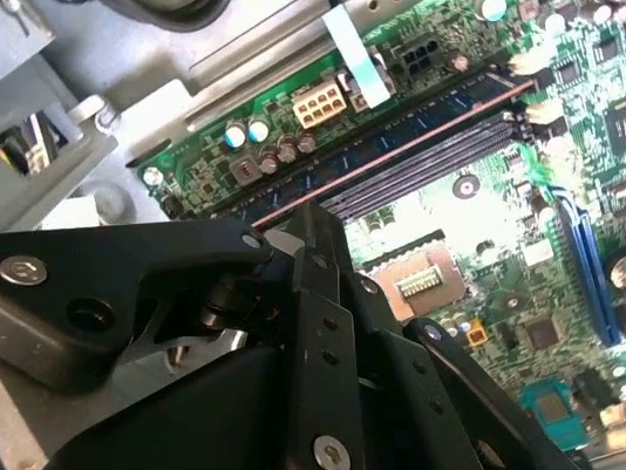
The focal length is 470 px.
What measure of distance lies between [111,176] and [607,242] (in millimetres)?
239

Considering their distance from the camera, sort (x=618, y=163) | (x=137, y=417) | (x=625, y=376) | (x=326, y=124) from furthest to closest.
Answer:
(x=625, y=376), (x=618, y=163), (x=326, y=124), (x=137, y=417)

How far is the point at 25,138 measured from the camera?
0.17 m

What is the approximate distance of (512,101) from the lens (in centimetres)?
17.8

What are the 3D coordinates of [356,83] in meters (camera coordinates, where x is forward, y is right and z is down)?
(0.175, 0.016, -0.057)

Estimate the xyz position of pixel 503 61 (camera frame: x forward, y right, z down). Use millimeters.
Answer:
(179, 73, -66)

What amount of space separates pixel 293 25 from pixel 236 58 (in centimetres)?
2.7

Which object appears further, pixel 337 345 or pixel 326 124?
pixel 326 124

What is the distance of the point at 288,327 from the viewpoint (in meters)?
0.09

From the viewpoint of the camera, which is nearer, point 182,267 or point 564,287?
point 182,267

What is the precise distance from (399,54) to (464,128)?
4.0 centimetres

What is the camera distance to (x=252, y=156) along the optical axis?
7.52 inches

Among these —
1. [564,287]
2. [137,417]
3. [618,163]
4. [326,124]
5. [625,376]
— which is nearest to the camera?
[137,417]

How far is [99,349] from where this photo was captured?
0.209 feet

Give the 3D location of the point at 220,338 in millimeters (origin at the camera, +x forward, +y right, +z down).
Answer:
(113, -23, 25)

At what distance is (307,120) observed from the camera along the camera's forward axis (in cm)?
18.2

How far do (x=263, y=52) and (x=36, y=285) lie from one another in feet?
0.48

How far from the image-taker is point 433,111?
0.17 meters

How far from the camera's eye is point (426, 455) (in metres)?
0.07

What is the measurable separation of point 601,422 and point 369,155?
0.21 meters

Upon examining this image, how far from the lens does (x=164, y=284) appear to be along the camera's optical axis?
90 mm

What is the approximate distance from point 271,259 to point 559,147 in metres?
0.15

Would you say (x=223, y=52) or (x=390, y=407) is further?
(x=223, y=52)
